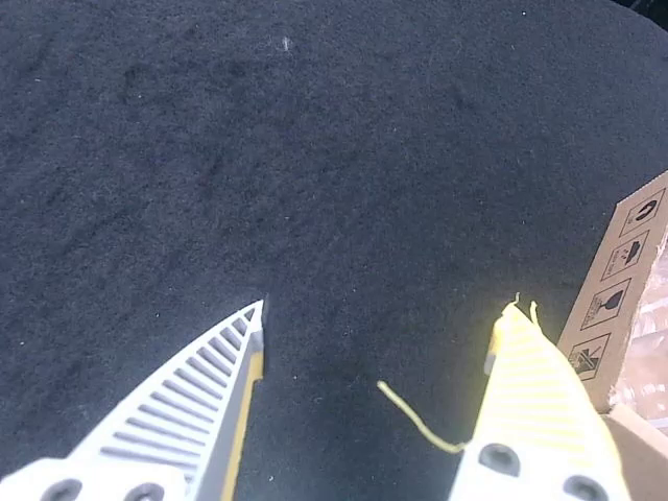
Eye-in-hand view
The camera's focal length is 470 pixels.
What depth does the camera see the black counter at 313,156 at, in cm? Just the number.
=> 23.6
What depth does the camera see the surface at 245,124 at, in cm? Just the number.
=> 23.4
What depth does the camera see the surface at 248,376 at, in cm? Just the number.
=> 10.8
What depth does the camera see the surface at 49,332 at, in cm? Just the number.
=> 18.0
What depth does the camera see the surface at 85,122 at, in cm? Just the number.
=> 21.6
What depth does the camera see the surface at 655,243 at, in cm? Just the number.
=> 21.2
